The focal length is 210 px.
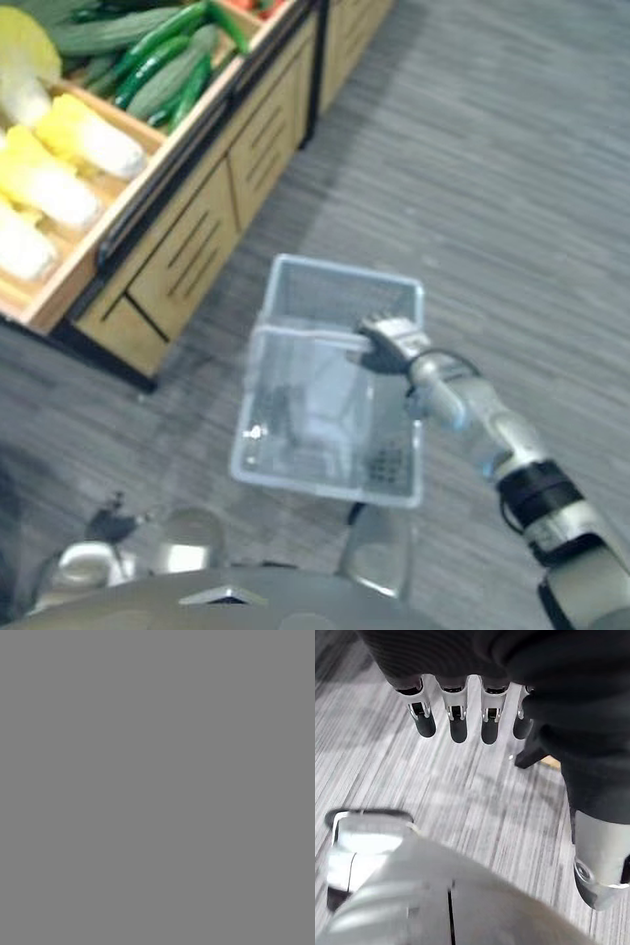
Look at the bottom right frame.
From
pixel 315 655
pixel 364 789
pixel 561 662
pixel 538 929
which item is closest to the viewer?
pixel 561 662

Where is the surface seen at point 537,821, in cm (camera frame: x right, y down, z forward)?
(18.8, 10.0, 60.0)

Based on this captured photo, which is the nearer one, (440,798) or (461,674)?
(461,674)

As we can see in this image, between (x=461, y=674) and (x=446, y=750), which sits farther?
(x=446, y=750)

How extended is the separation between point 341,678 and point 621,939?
1.072 metres

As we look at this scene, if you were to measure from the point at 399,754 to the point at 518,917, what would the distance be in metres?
0.517

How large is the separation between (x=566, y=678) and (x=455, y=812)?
1.740ft

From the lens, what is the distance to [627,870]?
0.348 ft

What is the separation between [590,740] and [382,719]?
0.627m

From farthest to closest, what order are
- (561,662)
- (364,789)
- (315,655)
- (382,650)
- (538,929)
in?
(315,655)
(364,789)
(538,929)
(382,650)
(561,662)

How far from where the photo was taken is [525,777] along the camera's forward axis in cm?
62.5

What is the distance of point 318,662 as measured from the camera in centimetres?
60.2

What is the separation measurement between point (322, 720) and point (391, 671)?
1.976ft

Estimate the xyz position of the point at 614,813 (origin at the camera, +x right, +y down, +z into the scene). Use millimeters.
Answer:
(53, 10, 77)

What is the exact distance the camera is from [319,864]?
0.493 metres

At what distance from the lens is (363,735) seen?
574 millimetres

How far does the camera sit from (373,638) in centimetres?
7.5

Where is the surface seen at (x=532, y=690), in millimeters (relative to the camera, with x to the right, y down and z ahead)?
(18, -30, 64)

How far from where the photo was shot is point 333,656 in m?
0.615

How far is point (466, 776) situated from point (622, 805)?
53.0cm

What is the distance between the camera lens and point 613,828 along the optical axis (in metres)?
0.082

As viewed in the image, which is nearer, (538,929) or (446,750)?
(538,929)

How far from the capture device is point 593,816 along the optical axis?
0.084 metres
